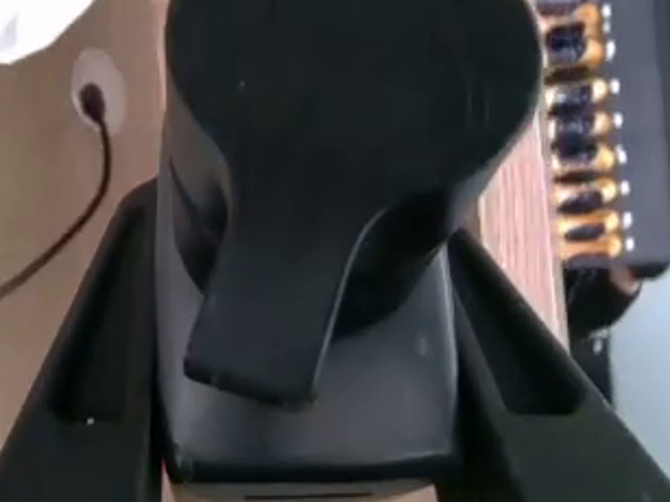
the surface at (53, 142) camera distance (millimeters)	374
range the surface at (201, 175) to the surface at (326, 123) (millimeters)	13
closer to camera (the surface at (326, 123) vs the surface at (49, 75))	surface at (326, 123)
the surface at (365, 369) depth from viewpoint (millimeters)	83
depth of the surface at (201, 175) (millimeters)	66
3D dist the surface at (53, 142) to the surface at (428, 55) (millimeters)	352
